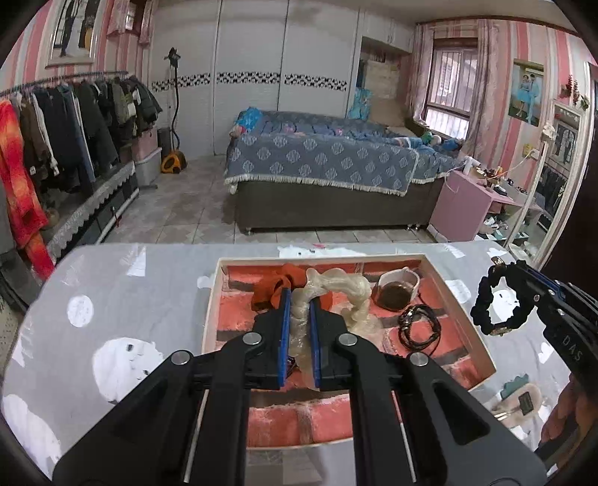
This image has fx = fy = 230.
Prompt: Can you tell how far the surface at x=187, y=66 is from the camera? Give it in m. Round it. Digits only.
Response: 2.2

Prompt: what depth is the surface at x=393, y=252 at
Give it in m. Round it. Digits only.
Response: 0.4

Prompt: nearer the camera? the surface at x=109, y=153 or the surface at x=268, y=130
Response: surface at x=109, y=153

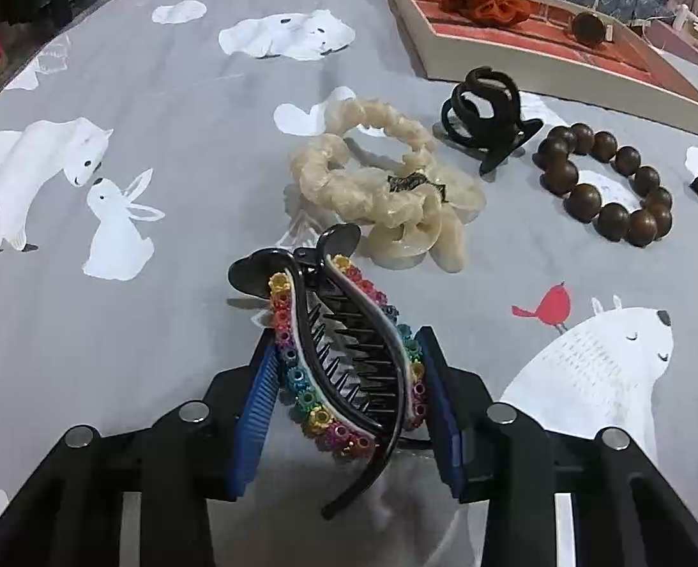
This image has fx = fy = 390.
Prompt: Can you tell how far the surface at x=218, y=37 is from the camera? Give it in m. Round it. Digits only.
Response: 0.3

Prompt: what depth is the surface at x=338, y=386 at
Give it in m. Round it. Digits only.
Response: 0.1

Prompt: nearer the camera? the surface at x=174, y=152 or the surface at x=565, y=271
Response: surface at x=565, y=271

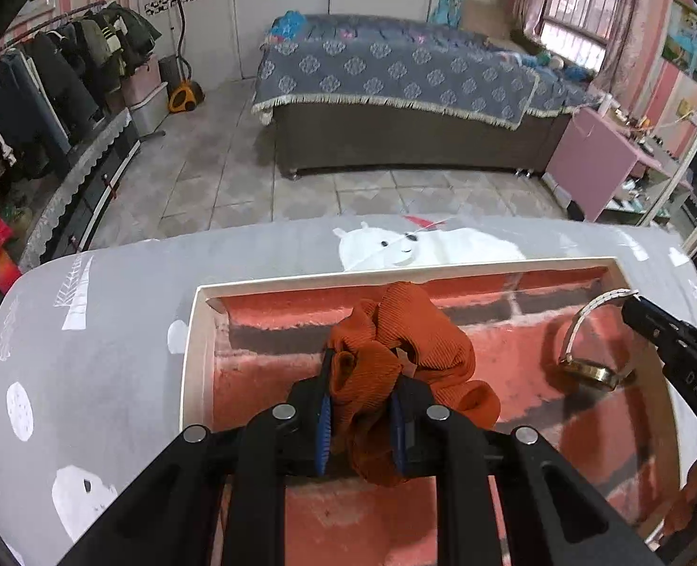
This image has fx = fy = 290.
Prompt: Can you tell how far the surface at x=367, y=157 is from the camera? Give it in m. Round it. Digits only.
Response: 1.4

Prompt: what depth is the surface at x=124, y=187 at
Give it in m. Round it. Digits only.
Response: 1.5

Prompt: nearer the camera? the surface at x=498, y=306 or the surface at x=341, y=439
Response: surface at x=341, y=439

